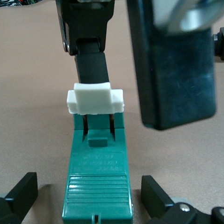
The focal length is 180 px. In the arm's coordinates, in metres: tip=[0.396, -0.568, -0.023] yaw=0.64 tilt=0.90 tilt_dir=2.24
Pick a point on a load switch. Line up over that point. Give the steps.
Load switch: pixel (96, 183)
Spot straight below the gripper: (90, 183)
Offset right in the picture ~ 0.009 m
Offset up in the picture ~ -0.020 m
Picture right, in the arm's axes = (cos(yaw), sin(yaw)) = (cos(0.64), sin(0.64)) = (0.802, 0.597)
Picture up, in the arm's axes = (-sin(yaw), cos(yaw)) = (-0.597, 0.802)
Move = offset right * picture right + offset up * picture up = 0.009 * (0.802, 0.597) + (-0.020) * (-0.597, 0.802) = (0.019, -0.011) m
Target = tip + move = (0.396, -0.568) + (0.019, -0.011) = (0.415, -0.579) m
Length of the move = sqrt(0.019**2 + (-0.011)**2) = 0.022 m
Lined up already (within 0.02 m)? 0.022 >= 0.02, so no
